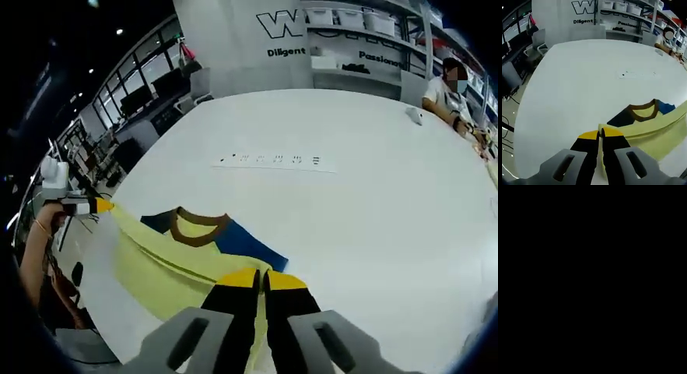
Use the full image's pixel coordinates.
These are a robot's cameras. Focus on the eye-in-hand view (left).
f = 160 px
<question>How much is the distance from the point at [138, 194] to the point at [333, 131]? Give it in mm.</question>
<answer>608 mm</answer>
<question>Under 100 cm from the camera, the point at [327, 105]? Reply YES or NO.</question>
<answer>YES</answer>
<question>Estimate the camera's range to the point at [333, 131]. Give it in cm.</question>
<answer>39.5 cm</answer>
